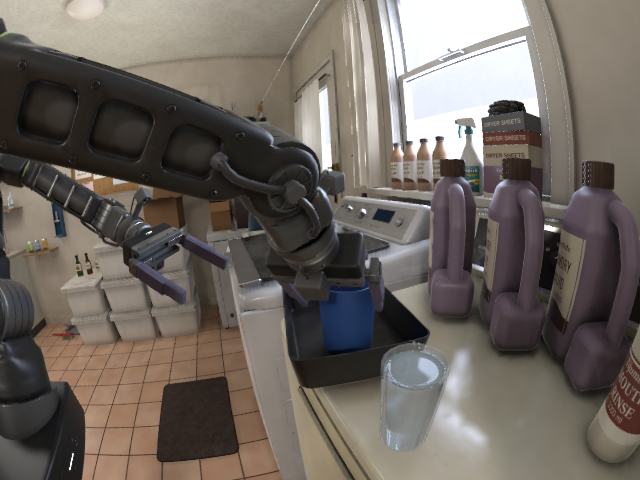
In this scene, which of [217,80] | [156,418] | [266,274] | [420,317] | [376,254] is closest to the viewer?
[420,317]

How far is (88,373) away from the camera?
4.704ft

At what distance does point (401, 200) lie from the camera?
129.4 cm

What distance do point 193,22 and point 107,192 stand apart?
1741 millimetres

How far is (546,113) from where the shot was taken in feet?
1.911

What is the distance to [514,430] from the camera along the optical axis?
23.6 cm

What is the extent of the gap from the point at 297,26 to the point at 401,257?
7.249ft

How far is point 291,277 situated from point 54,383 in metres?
0.508

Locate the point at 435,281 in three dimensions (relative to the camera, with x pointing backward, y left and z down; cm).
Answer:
(-54.7, -24.3, 8.7)

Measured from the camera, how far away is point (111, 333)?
6.127 ft

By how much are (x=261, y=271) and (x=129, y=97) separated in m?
0.674

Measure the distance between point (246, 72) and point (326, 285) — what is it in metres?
2.835

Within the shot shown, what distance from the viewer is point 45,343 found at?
165.3cm

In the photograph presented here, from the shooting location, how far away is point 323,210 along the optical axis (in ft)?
0.788

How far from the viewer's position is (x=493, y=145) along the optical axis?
68.3 cm

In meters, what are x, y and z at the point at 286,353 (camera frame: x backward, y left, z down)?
(-0.609, 0.078, 0.265)

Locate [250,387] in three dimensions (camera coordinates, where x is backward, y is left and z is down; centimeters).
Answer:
(-154.0, 43.6, 92.6)

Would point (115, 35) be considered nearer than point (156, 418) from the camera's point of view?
No

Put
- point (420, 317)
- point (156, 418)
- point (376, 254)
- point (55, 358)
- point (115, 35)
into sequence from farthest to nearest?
point (55, 358) > point (115, 35) > point (156, 418) > point (376, 254) > point (420, 317)

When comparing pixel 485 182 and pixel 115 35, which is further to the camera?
pixel 115 35

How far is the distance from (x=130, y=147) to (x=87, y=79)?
0.050 meters

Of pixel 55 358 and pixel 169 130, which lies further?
pixel 55 358

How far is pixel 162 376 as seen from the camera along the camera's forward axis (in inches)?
61.73
